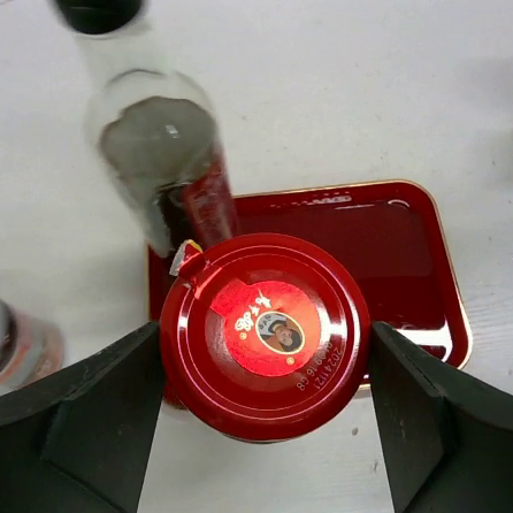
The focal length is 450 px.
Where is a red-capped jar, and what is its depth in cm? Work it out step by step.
Position in the image: (265, 322)
Endpoints: (160, 337), (368, 337)
Span in pixels = 368 − 160 = 208 px
Physical span ≈ 6.3 cm
Distance from the camera = focal length × physical span ÷ span in pixels = 450 × 6.3 ÷ 208 = 13.6 cm
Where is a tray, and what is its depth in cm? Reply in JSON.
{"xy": [380, 227], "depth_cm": 38.1}
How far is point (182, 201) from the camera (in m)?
0.227
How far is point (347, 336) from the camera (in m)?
0.136
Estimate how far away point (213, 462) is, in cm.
32.1
